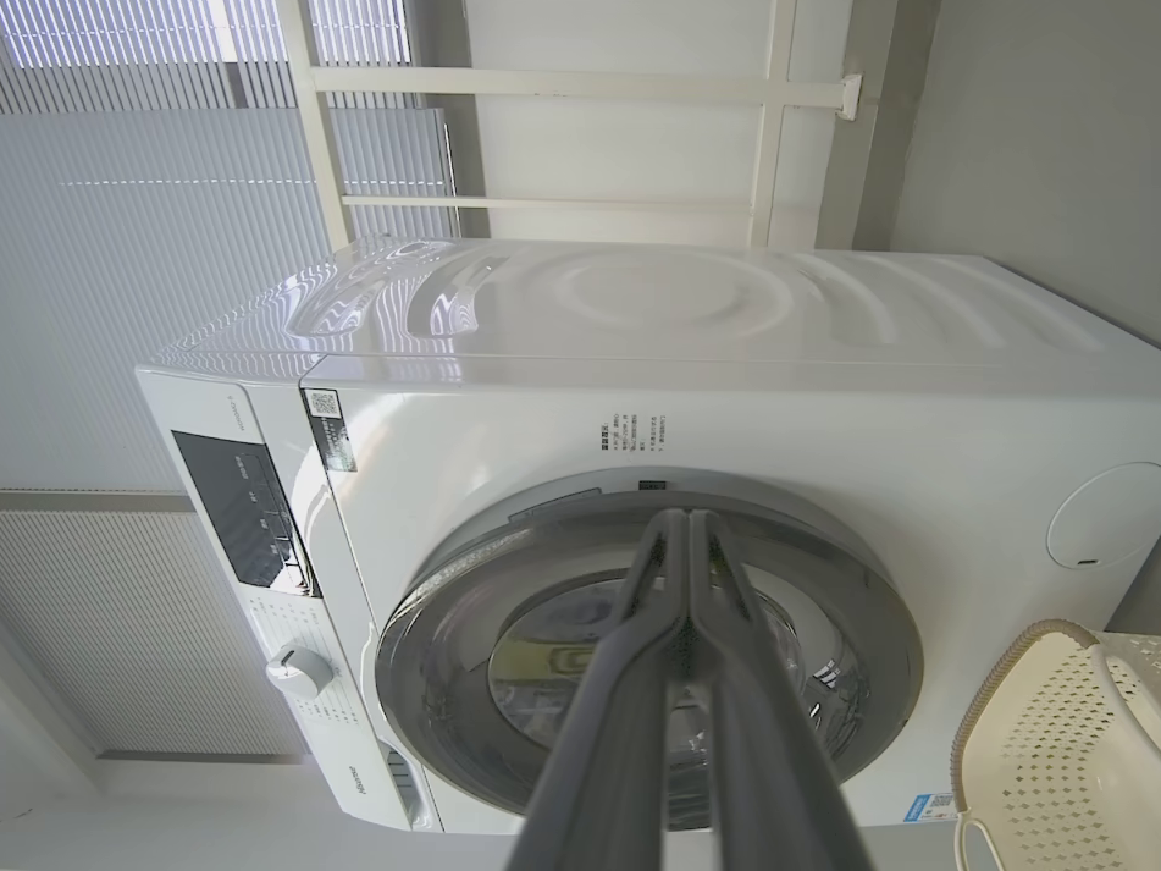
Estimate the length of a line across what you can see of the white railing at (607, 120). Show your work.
Actual span ≈ 77.7 cm
Endpoints: (302, 120), (781, 120)
Span in pixels = 781 - 302 = 479 px
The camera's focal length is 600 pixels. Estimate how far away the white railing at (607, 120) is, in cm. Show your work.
Depth = focal length · actual span / span in pixels = 600 · 77.7 / 479 = 97.3 cm
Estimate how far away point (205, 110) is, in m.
1.012
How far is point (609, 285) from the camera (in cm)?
53.7
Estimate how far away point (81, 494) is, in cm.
138.8
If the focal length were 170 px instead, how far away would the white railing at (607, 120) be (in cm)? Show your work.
Depth = focal length · actual span / span in pixels = 170 · 77.7 / 479 = 27.6 cm
